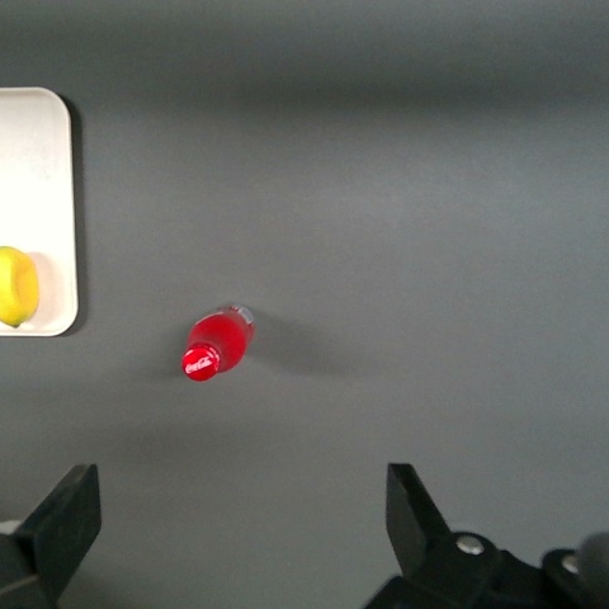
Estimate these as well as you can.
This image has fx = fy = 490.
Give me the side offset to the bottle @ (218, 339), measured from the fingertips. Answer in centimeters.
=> 3.3 cm left
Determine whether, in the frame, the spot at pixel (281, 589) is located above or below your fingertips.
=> below
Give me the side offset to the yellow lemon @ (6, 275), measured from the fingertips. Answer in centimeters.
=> 25.6 cm left
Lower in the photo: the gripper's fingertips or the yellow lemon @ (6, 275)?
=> the gripper's fingertips
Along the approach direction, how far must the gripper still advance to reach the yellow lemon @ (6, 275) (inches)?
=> 13.5 in
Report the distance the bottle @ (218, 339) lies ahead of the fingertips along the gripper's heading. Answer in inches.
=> 10.1 in
